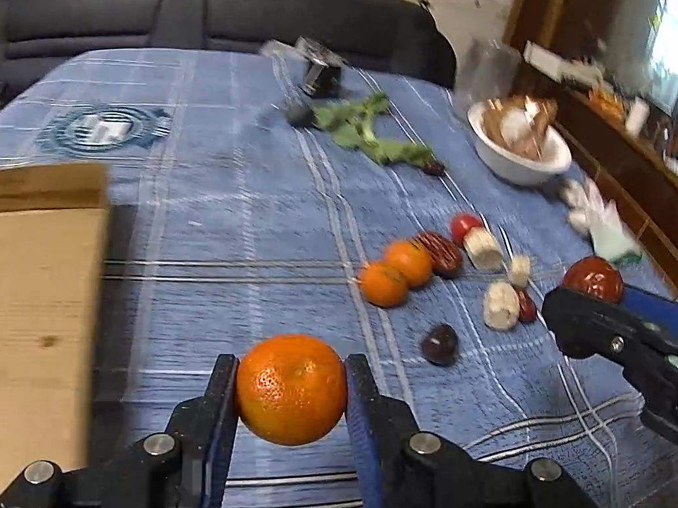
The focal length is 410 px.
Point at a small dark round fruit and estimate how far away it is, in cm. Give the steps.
Position in the image: (439, 347)
Endpoints: (430, 363), (453, 329)
Apparent size = √((453 - 430)² + (363 - 329)²) = 41 px
Actual size ≈ 2.6 cm
Distance = focal length × actual size / apparent size = 410 × 2.6 / 41 = 26.0 cm
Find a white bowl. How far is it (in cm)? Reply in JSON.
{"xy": [512, 168], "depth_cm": 43.6}
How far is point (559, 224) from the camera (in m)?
0.399
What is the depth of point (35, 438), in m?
0.162
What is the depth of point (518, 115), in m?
0.434
